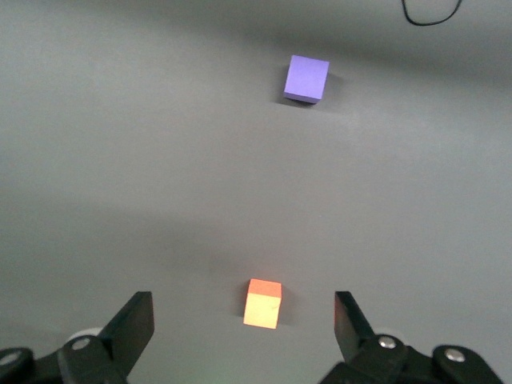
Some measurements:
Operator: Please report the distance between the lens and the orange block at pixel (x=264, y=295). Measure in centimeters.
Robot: ~56.2 centimeters.
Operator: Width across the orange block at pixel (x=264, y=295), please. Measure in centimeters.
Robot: ~6.1 centimeters.
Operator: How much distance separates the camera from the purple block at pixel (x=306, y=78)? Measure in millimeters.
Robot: ~499 millimeters.
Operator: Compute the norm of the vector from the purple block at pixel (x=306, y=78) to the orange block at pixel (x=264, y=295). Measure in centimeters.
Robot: ~38.4 centimeters.
